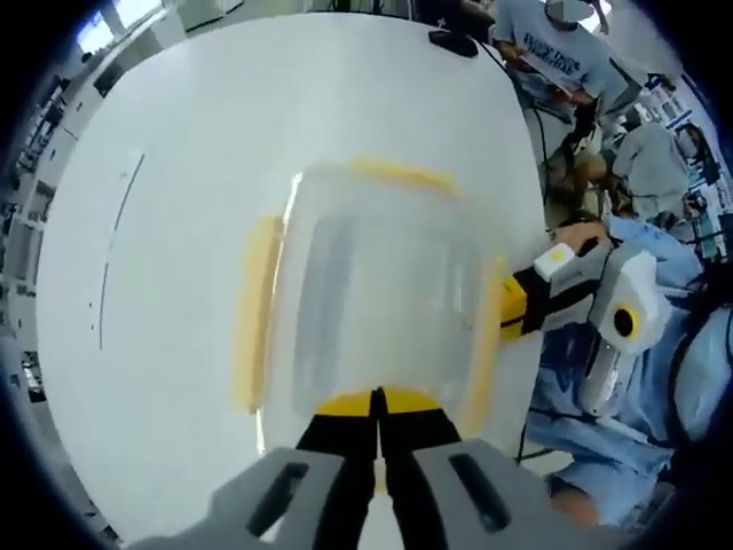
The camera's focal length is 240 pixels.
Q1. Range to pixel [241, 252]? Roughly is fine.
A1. 0.20 m

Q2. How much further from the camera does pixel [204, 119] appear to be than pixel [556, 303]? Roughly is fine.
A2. 0.07 m

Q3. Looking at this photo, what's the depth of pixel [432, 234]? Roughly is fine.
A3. 0.22 m

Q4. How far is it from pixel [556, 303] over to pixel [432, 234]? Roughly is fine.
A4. 0.13 m

